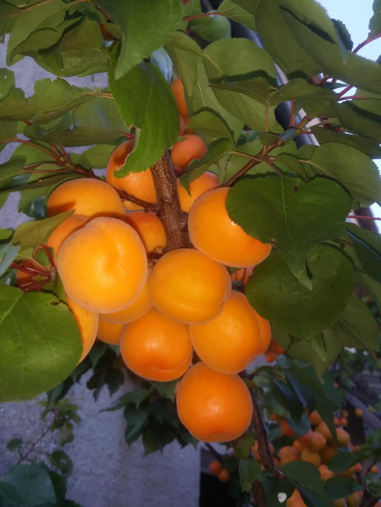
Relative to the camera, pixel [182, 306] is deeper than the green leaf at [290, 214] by 0.043 meters.
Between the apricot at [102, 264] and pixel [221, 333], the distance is 0.091 meters.
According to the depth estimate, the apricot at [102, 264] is 0.296 meters from the camera.
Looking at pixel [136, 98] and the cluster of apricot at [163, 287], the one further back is the cluster of apricot at [163, 287].
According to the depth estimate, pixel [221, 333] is 0.345 meters from the camera.
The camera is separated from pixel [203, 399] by 0.367 meters.
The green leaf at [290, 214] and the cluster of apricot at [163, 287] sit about 0.086 meters from each other.
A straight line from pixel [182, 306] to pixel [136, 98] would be 0.123 meters long.
